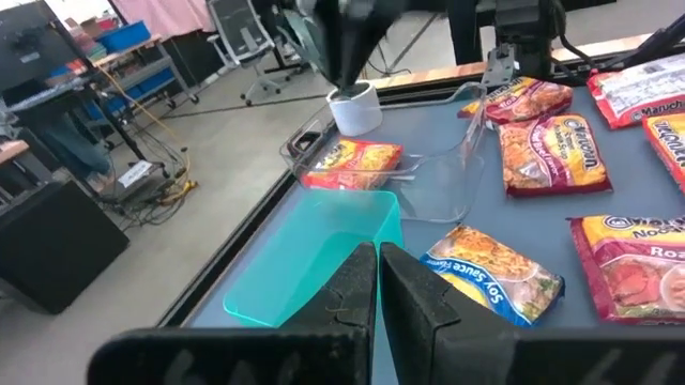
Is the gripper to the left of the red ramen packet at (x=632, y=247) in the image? yes
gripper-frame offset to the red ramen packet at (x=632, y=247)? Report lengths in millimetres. It's 219 millimetres to the right, 77 millimetres down and 148 millimetres forward in the gripper's frame.
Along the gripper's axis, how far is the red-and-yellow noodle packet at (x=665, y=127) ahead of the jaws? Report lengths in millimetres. About 286 millimetres along the axis.
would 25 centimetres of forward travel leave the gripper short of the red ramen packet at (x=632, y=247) no
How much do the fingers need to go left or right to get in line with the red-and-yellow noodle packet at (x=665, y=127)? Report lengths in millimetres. Looks like 342 millimetres to the right.
